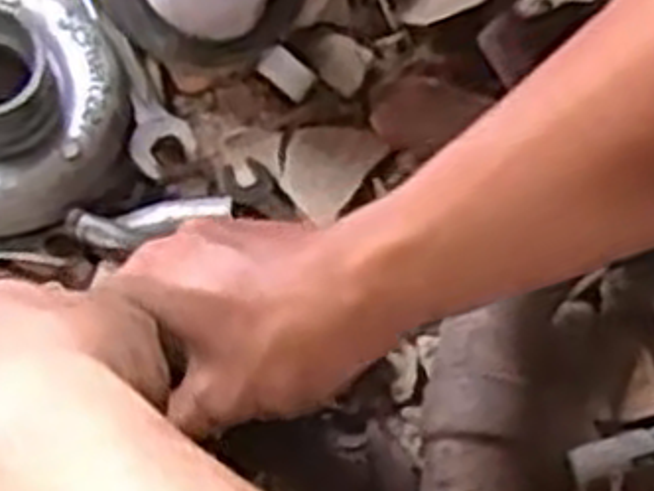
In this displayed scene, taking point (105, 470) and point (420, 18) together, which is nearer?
point (105, 470)

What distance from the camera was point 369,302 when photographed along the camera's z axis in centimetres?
50.0

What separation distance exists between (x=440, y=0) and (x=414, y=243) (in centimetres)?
30.8

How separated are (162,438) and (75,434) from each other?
1.5 cm

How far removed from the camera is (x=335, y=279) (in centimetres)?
50.0

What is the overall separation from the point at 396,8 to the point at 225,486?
0.56 meters

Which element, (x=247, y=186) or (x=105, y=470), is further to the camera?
(x=247, y=186)

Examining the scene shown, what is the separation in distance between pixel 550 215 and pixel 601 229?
0.65 inches

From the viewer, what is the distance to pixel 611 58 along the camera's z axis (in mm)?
446

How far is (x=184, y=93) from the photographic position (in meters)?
0.75

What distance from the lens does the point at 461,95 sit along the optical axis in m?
0.75

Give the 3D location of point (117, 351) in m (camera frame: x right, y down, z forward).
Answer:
(-0.043, 0.022, 0.304)

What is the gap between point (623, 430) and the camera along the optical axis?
2.223 feet

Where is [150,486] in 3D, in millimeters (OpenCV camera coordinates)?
(-28, 39, 236)

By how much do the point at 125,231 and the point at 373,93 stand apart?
0.490 feet

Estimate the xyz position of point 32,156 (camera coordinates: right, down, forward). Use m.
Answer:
(-0.137, -0.042, 0.686)

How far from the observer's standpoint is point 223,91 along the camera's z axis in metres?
0.76

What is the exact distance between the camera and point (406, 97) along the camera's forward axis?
2.455 ft

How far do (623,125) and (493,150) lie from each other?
4.4 cm

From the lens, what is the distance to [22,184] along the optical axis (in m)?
0.68
